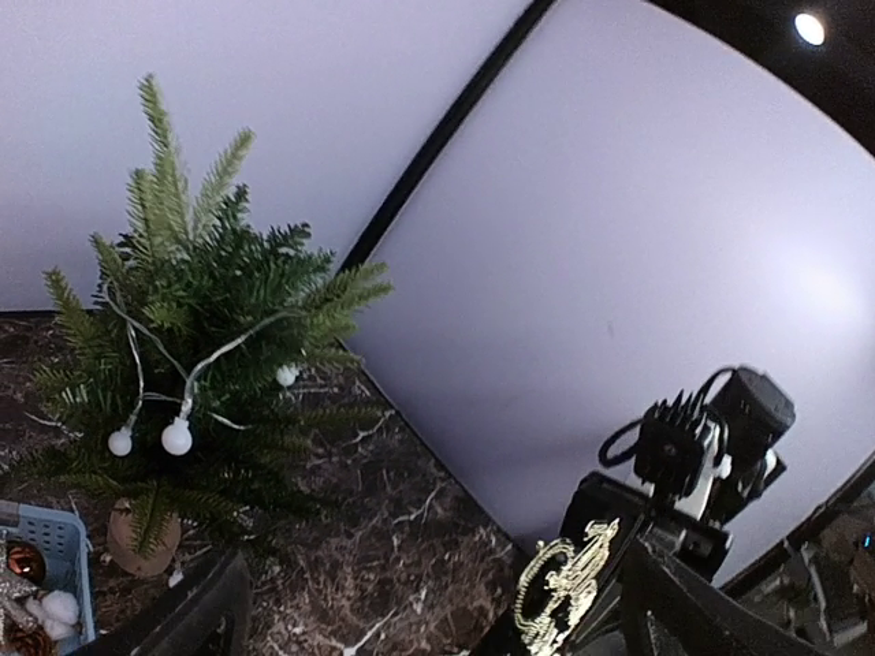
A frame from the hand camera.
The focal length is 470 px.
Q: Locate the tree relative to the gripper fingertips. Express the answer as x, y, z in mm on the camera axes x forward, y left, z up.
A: [148, 121, 68]
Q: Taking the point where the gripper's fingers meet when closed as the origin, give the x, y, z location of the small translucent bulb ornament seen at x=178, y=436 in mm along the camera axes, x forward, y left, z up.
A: [106, 120, 3]
